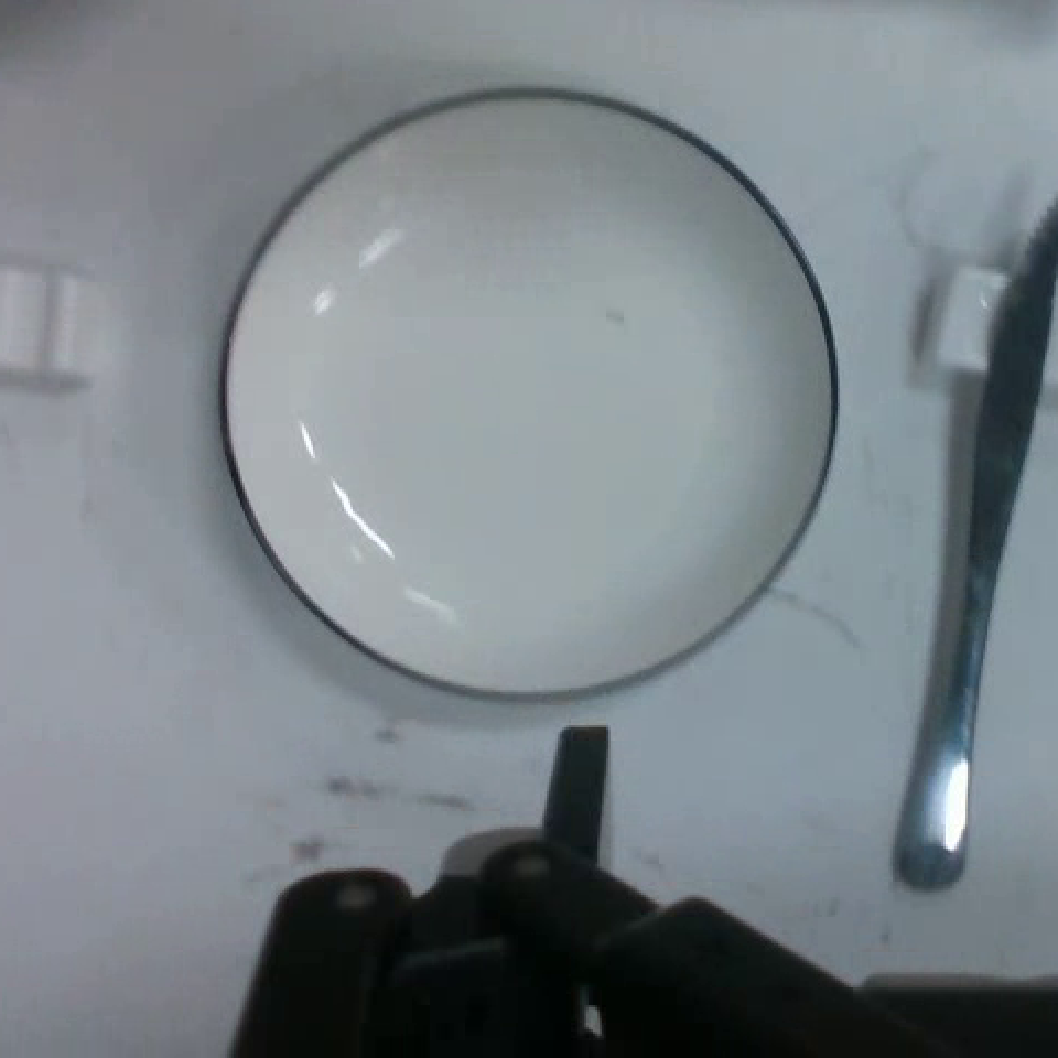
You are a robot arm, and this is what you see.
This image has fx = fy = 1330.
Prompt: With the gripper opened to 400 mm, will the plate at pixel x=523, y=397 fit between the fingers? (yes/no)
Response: Yes.

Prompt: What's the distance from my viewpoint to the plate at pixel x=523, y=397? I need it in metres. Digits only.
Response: 0.413

